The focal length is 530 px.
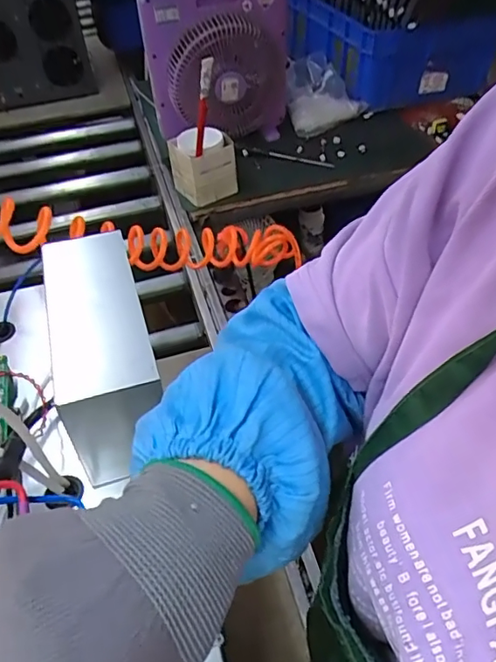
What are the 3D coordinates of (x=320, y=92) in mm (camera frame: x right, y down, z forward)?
(183, -597, 1334)

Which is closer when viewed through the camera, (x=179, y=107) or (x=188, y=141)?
(x=188, y=141)

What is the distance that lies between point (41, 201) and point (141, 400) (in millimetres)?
916

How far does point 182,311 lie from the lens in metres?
1.075

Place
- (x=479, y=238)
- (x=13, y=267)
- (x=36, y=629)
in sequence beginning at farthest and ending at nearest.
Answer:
(x=13, y=267) → (x=479, y=238) → (x=36, y=629)

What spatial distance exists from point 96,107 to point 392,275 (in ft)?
4.405

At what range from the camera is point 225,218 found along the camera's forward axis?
111.9 centimetres

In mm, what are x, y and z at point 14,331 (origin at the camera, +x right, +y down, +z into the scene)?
(-236, 0, 537)

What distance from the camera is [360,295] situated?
296mm

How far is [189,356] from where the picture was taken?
34.57 inches

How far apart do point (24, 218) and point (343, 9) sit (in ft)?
3.358

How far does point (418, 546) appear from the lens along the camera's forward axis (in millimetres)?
223

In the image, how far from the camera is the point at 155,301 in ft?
3.342

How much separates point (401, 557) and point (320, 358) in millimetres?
112

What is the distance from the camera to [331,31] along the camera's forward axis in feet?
4.659

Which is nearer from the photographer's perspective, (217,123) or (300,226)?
(217,123)

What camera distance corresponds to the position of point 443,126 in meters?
1.261

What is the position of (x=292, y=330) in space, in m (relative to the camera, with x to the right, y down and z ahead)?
(0.027, 0.000, 0.313)

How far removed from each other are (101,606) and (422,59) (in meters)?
1.439

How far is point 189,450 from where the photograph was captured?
24.1 centimetres

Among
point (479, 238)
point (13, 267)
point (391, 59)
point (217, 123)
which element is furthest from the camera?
point (391, 59)

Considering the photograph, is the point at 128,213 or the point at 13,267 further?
the point at 128,213

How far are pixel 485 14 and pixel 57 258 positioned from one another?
1.304 m
